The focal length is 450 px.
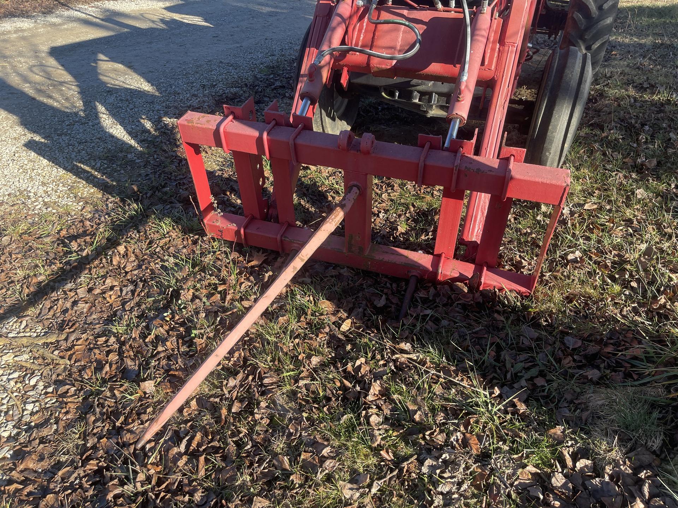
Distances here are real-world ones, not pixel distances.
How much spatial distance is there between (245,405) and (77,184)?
10.7ft

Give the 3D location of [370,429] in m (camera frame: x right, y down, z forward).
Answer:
(0.18, 0.97, 2.51)

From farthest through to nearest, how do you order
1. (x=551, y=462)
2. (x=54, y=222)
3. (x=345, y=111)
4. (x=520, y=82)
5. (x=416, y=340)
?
(x=520, y=82) → (x=345, y=111) → (x=54, y=222) → (x=416, y=340) → (x=551, y=462)

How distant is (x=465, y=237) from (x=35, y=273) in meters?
3.34

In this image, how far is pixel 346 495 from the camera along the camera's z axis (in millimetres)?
2260

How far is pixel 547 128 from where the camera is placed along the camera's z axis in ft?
12.1

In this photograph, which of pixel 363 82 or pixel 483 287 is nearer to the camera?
pixel 483 287

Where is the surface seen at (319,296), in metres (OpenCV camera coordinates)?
(-0.14, 0.31, 3.26)

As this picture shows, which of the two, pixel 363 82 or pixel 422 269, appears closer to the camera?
pixel 422 269

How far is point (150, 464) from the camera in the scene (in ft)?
7.89

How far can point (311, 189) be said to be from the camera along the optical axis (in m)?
4.45

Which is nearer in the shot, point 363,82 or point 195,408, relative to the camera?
point 195,408

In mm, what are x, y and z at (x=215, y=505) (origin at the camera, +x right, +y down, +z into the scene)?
(-621, 1261, 2270)

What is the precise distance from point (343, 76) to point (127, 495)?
334 centimetres

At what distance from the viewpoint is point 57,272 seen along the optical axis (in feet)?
11.8

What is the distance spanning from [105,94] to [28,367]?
15.5 feet

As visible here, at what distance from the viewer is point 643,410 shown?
249 centimetres

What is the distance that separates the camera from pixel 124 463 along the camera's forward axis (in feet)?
7.91

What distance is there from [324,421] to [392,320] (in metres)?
0.86

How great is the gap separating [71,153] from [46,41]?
15.8ft

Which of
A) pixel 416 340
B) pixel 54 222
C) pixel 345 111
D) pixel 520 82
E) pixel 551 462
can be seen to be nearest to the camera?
pixel 551 462

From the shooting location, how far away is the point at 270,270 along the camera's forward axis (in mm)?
3480

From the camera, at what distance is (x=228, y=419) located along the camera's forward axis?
102 inches
